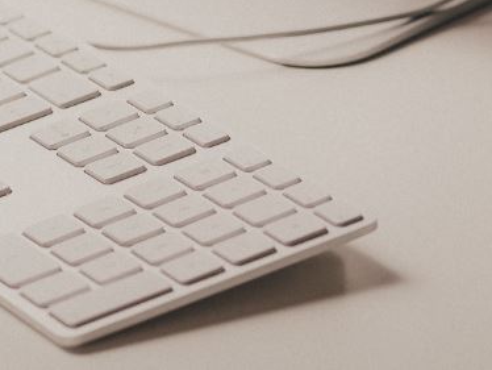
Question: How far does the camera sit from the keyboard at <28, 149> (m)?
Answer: approx. 0.800 m

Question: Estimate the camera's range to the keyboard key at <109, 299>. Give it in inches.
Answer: approx. 28.6 in

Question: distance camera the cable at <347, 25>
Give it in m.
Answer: approx. 0.894 m

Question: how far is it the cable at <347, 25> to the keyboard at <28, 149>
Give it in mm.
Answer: approx. 159 mm

